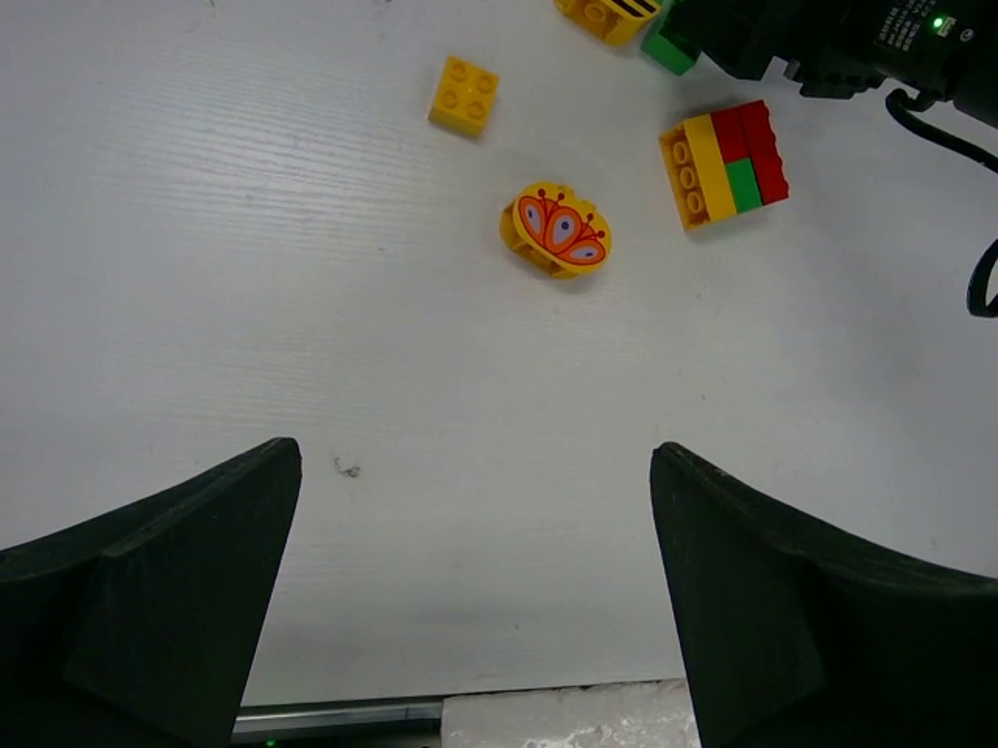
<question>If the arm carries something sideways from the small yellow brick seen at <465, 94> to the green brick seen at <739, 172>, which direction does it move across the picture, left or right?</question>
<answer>right</answer>
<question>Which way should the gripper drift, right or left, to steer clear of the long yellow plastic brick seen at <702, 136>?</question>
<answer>left</answer>
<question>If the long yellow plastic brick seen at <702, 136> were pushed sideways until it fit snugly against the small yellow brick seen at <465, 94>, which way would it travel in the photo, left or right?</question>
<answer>left</answer>
